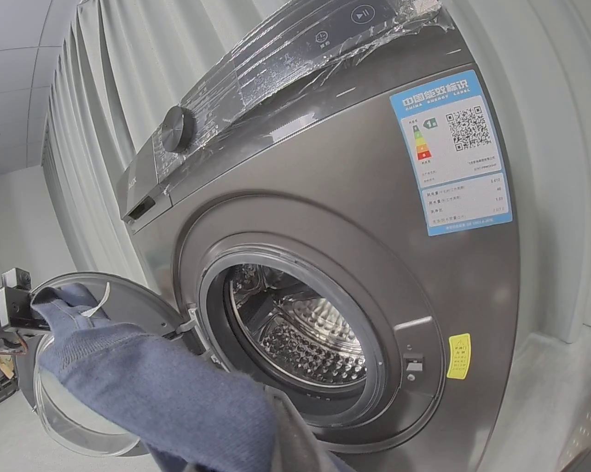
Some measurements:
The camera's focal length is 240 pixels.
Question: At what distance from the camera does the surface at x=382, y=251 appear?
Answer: 0.21 meters

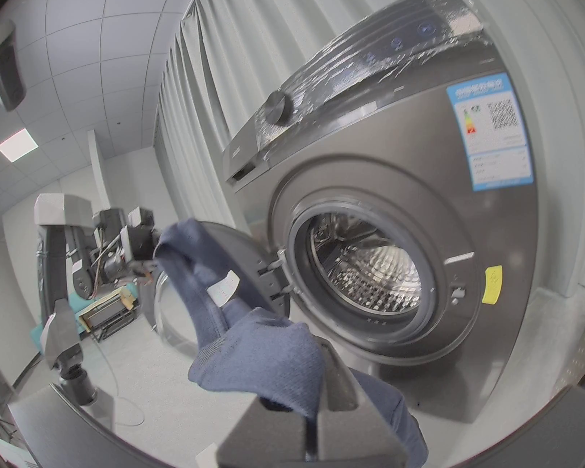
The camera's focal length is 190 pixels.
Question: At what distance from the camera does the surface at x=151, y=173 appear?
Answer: 3.45 meters

